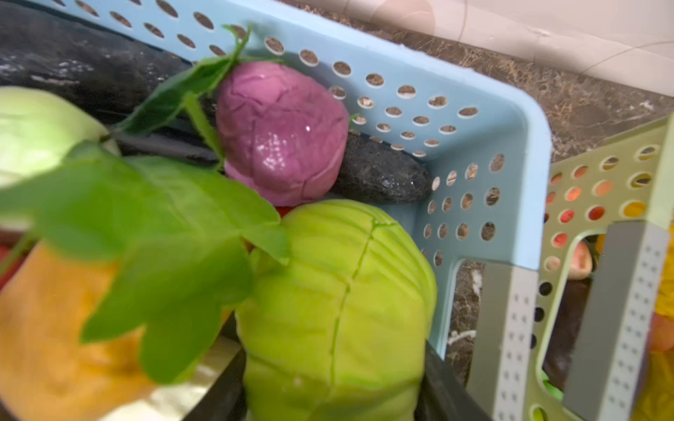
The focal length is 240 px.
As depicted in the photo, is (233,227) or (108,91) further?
(108,91)

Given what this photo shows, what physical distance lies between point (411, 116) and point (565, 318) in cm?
13.1

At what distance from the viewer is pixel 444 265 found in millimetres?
127

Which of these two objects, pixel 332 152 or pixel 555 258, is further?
pixel 555 258

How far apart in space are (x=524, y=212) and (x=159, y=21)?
17.0 centimetres

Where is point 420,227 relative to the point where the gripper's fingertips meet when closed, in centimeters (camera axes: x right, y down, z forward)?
(5.8, -3.9, 6.6)

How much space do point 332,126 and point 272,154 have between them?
0.027 metres

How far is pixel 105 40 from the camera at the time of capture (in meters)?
0.112

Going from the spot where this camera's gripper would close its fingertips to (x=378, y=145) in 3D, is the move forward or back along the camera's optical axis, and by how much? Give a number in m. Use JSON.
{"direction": "forward", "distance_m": 0.047}

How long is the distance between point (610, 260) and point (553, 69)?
180mm

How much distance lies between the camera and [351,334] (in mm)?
63

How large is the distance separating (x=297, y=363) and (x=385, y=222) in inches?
1.95

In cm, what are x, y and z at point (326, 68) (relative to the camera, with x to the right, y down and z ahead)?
(-0.4, -5.8, 10.3)

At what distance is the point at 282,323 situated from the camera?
0.065 meters

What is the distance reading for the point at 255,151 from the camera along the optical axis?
88mm

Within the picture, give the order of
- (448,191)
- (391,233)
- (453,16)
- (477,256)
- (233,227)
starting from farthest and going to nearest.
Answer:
(453,16)
(448,191)
(477,256)
(391,233)
(233,227)

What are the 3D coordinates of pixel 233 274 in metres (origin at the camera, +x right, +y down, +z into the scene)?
(-0.028, 0.016, 0.063)

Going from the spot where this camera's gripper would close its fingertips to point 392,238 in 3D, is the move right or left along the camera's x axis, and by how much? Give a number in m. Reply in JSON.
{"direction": "right", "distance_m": 0.020}

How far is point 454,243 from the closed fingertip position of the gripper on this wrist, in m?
0.076

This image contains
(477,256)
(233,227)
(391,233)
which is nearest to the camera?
(233,227)

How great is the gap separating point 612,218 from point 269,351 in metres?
0.168

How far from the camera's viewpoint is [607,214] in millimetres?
120

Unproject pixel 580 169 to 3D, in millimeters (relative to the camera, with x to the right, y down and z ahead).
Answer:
(155, -23, 150)

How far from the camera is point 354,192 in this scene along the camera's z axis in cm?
14.3

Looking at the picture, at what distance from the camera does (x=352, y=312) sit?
6.5cm

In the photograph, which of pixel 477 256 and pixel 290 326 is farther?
pixel 477 256

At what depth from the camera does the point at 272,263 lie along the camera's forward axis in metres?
0.071
